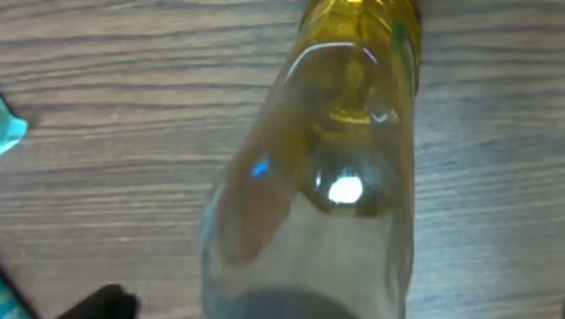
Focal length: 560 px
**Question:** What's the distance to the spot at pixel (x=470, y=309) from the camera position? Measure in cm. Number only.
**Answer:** 28.1

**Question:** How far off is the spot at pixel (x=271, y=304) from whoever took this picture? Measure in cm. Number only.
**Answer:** 9.2

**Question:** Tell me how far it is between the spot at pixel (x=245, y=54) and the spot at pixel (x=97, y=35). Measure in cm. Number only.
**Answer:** 6.1

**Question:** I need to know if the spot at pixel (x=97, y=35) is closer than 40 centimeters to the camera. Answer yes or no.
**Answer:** yes

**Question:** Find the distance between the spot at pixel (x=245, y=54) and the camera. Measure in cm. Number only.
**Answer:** 22.8

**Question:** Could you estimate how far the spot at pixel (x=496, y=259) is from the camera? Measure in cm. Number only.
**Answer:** 26.0

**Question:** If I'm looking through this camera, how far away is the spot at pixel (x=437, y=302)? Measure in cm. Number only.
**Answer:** 28.2

